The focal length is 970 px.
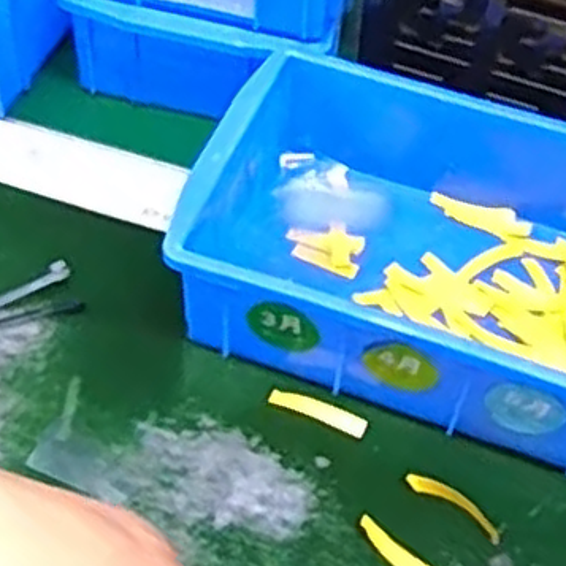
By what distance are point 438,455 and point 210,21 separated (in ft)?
0.72

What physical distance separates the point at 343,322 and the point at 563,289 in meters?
0.12

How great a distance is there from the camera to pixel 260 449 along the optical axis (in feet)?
1.24

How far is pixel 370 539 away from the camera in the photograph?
35.4 centimetres

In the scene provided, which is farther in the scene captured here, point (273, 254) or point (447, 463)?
point (273, 254)

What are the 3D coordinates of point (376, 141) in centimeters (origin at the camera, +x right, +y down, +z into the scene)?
(4.4, -6.6, 45.2)

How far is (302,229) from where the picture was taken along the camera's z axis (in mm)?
438

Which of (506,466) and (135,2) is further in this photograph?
(135,2)

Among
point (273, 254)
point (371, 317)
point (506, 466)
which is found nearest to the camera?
point (371, 317)

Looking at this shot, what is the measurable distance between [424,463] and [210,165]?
0.14 metres

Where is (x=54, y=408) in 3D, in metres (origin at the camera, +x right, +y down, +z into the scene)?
(-0.090, 0.049, 0.383)

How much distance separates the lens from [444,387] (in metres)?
0.36

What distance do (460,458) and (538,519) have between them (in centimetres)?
3.5

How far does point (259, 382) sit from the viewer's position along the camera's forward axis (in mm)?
394

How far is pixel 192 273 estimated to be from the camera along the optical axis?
36.3 centimetres

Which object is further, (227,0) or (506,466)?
(227,0)

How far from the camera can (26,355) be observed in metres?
0.40

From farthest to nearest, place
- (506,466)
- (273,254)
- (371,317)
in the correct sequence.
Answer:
(273,254), (506,466), (371,317)

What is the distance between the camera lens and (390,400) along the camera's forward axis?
15.08 inches

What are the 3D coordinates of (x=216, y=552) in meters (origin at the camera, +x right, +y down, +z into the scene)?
(-0.024, 0.096, 0.351)

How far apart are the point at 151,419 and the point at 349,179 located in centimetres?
15.0

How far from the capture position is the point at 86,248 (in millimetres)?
423

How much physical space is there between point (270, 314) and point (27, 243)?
0.406ft
